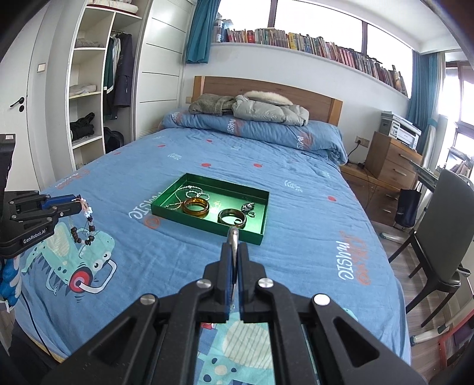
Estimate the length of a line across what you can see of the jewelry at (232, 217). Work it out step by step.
Actual span ≈ 7.7 cm
Edge pixels: (218, 214), (246, 220)
Apparent span = √((246 - 218)² + (220 - 214)²) = 29 px
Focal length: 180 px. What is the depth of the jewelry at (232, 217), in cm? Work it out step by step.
Depth = focal length × actual span / apparent span = 180 × 7.7 / 29 = 47.8 cm
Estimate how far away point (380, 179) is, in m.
1.28
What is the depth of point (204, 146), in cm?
104.4
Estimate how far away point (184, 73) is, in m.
1.69
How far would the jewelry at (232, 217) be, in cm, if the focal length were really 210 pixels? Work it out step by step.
Depth = focal length × actual span / apparent span = 210 × 7.7 / 29 = 55.8 cm
